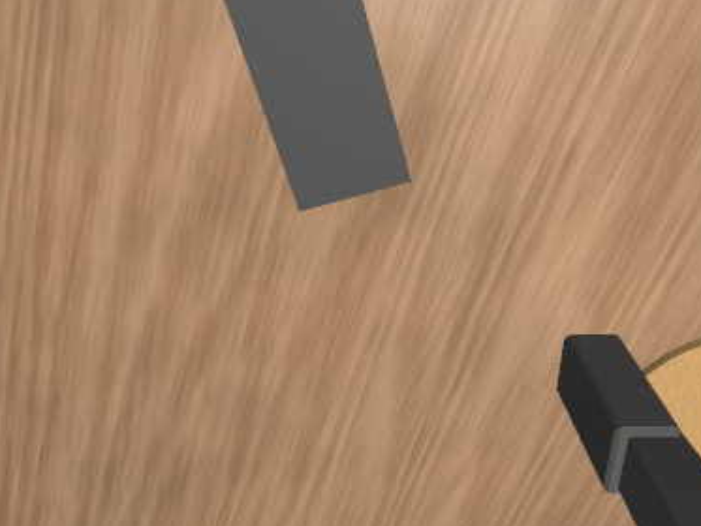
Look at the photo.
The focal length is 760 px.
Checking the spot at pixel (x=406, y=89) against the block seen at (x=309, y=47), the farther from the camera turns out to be the spot at pixel (x=406, y=89).
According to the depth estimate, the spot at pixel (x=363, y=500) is 36 cm from the camera.
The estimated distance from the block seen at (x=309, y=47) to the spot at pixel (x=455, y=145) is 7 cm.
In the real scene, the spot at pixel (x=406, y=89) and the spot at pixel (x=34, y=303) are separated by 16 cm, point to point.
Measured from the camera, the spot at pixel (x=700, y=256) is 29 cm away.
